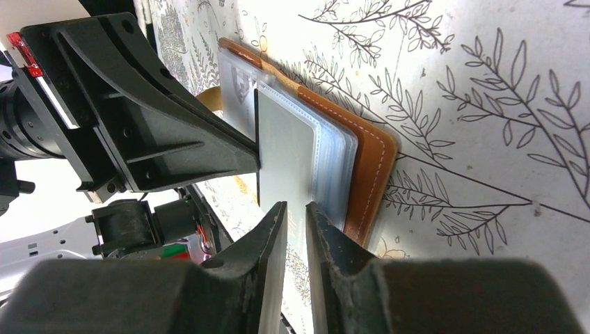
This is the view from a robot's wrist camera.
side offset from the gripper to the grey sleeve page near (285, 154) = Left: 0.6 cm.
the brown cover near (369, 168) distance from fingertips = 4.7 cm.
forward fingertip travel left to the grey sleeve page near (285, 154) = 2.7 cm.
